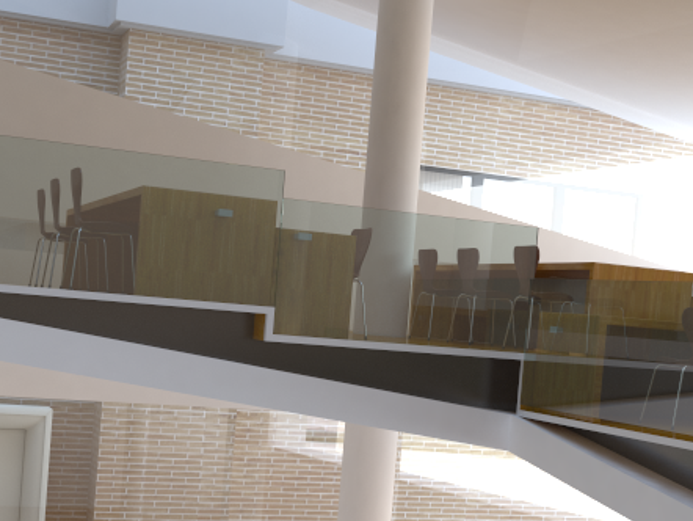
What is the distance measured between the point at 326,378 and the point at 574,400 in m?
1.49

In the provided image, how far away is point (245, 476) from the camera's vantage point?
12667 millimetres

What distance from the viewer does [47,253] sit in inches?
296

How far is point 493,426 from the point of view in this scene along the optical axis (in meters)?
8.33

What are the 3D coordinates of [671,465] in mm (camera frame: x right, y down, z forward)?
(1741, 1093, 7290)

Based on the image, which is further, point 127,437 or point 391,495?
point 127,437

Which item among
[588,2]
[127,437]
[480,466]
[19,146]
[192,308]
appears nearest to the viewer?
[19,146]

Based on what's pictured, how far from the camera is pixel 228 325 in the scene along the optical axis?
8.09 m

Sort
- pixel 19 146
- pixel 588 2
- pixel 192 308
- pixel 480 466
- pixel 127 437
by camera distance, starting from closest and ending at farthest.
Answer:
pixel 19 146
pixel 192 308
pixel 588 2
pixel 127 437
pixel 480 466

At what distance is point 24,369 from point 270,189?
15.5ft

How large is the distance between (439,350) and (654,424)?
157cm

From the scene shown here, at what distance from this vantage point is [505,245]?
835 cm

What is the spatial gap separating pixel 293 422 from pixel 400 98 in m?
3.46

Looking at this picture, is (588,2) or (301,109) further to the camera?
(301,109)

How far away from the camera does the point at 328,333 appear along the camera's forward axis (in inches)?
315

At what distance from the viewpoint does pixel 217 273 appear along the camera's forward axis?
7.79 m

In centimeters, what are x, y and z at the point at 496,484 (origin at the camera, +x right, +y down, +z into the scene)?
(146, 219, 1346)

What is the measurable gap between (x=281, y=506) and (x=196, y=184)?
5.67 m

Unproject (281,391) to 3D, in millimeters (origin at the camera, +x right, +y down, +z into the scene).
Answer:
(-368, 745, 7918)

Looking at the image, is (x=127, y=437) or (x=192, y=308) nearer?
(x=192, y=308)

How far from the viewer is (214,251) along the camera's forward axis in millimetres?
7790

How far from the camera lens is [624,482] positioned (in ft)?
23.6

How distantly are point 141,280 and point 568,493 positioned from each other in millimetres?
7244
